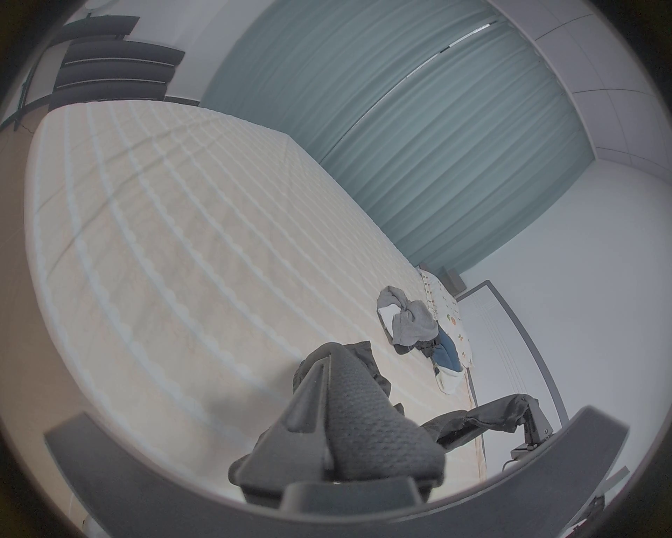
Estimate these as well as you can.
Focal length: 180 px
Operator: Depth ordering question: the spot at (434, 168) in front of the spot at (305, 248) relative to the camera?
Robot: no
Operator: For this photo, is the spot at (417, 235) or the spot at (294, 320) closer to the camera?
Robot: the spot at (294, 320)
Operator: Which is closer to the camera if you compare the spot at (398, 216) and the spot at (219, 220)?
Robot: the spot at (219, 220)
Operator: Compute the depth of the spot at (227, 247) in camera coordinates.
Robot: 30 centimeters
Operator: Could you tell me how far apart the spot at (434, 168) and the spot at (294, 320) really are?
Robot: 156 centimeters
